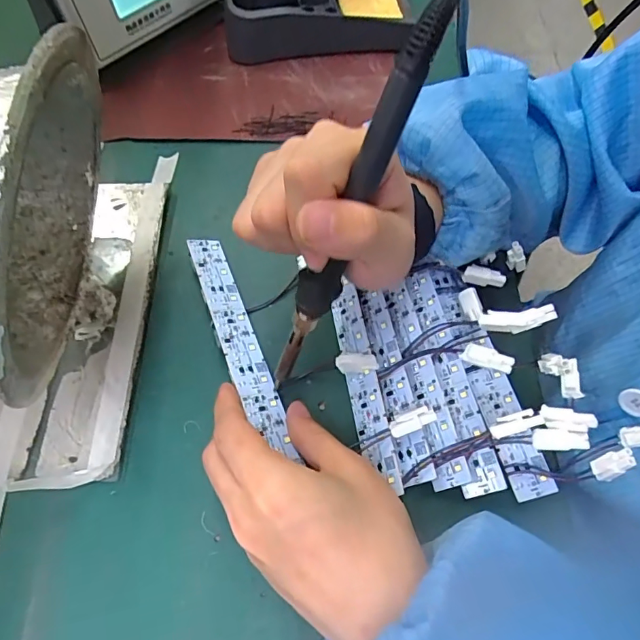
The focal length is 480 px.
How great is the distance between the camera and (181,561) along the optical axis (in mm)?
266

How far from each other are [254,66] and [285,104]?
5.7 centimetres

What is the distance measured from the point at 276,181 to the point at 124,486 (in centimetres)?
19.5

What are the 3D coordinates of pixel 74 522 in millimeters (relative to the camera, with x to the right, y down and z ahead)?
(-139, 114, 271)

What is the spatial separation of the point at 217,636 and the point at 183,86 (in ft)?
1.383

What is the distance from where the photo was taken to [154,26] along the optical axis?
16.77 inches

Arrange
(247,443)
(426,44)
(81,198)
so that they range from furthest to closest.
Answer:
(81,198) > (247,443) > (426,44)

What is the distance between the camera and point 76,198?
30.2 cm

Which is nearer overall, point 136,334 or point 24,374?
point 24,374

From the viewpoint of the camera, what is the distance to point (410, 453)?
0.278 meters

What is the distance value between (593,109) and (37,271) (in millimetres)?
372

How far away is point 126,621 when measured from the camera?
256 mm

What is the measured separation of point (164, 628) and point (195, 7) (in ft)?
1.610

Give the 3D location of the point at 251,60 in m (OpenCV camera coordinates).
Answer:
(-0.062, -0.237, 0.438)

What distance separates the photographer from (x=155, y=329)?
32.0cm

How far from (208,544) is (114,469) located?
7.1 centimetres

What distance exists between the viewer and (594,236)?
377 millimetres

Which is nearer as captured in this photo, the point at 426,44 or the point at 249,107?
the point at 426,44

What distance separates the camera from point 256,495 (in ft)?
0.690

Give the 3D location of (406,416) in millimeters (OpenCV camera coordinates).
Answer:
(48, 54, 268)

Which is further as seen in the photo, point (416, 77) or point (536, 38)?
point (536, 38)

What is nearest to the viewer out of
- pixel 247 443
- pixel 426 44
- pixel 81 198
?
pixel 426 44

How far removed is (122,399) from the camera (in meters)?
0.299
